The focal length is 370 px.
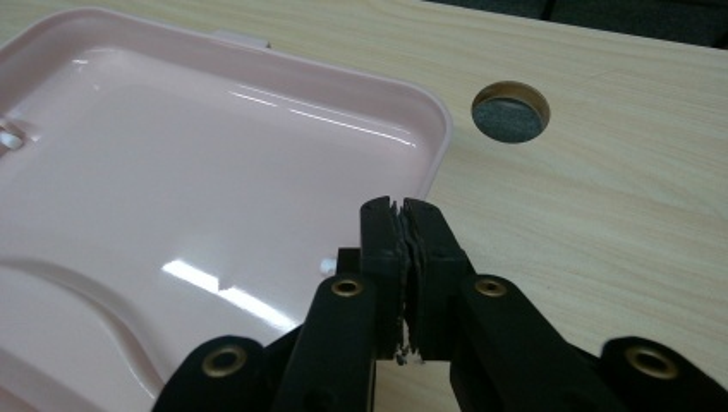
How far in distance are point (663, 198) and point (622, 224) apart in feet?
0.096

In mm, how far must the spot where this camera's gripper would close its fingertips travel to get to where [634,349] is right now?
66

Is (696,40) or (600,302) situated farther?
(696,40)

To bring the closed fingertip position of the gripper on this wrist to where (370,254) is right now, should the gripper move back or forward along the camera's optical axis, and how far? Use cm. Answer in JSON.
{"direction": "back", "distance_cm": 3.3}

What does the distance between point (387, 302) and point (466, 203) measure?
15.9 centimetres

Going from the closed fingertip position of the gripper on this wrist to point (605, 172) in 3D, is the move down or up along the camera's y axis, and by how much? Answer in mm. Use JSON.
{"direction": "up", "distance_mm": 26}

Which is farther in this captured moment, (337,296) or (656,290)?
(656,290)

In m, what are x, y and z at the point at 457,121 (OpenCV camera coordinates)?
(0.063, -0.057, 0.251)

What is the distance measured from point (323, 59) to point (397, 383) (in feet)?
0.756

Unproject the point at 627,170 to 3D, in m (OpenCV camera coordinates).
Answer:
(0.158, -0.021, 0.221)

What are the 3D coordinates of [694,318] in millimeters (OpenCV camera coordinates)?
(167, 57, 187)

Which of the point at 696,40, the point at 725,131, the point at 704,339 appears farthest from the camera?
the point at 696,40

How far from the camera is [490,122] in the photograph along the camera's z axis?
0.836 ft

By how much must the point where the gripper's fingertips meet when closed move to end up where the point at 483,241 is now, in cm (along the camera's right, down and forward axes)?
(6.1, 1.4, 10.5)

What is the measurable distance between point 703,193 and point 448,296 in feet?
0.724

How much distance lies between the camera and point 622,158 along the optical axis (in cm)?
22.4

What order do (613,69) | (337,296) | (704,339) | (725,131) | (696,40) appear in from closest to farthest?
(337,296), (704,339), (725,131), (613,69), (696,40)

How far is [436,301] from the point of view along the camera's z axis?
0.256 feet

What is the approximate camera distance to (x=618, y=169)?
222mm

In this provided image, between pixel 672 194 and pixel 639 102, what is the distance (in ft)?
0.214

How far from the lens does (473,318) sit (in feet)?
0.213

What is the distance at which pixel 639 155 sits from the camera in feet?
0.733

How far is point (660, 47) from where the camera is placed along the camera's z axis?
25.1 centimetres

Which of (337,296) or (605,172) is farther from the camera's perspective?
(605,172)

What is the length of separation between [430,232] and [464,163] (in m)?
0.161

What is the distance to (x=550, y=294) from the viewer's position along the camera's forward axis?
0.201 metres

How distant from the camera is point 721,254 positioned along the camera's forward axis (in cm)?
19.6
